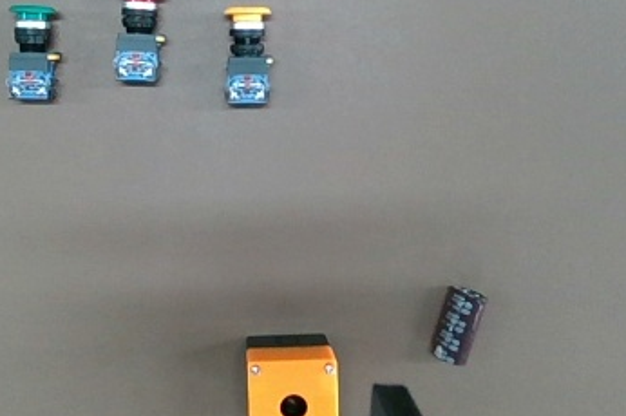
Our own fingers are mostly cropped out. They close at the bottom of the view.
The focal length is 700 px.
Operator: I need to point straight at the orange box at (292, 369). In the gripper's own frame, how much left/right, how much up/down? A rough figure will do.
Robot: Right 7 cm; down 16 cm.
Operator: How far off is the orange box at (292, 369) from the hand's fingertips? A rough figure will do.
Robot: Roughly 42 cm.
